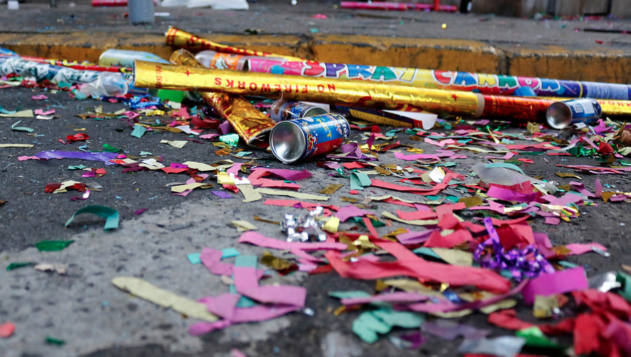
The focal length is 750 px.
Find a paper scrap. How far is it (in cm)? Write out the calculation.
Pixel: (163, 297)
Edges: (113, 279), (216, 318)
Apparent span = sqrt((216 - 113)**2 + (318 - 279)**2) = 110 px
Actual span ~ 8.1 cm
Distance = focal length * actual span / apparent span = 750 * 8.1 / 110 = 55.2 cm
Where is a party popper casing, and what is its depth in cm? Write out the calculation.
Pixel: (232, 107)
Edges: (173, 52), (266, 141)
Apparent span = sqrt((266 - 173)**2 + (141 - 52)**2) = 129 px
Actual span ~ 14.6 cm
Distance = focal length * actual span / apparent span = 750 * 14.6 / 129 = 84.9 cm
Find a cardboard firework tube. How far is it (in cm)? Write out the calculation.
Pixel: (208, 45)
Edges: (165, 36), (303, 60)
Apparent span = sqrt((303 - 165)**2 + (60 - 36)**2) = 140 px
Actual span ~ 20.4 cm
Distance = focal length * actual span / apparent span = 750 * 20.4 / 140 = 109.3 cm
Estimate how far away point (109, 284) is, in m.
0.557
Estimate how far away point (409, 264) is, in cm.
58.3
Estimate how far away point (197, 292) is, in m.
0.555
